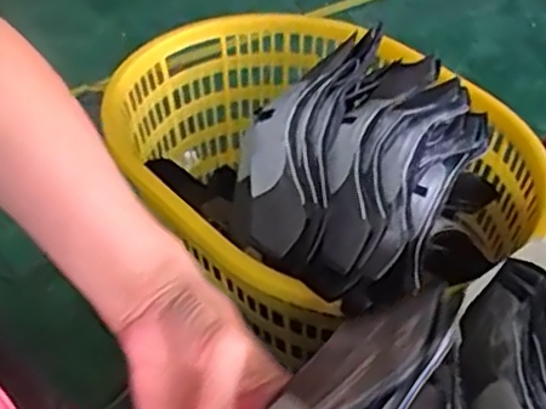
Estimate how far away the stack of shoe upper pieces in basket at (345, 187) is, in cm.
81.7
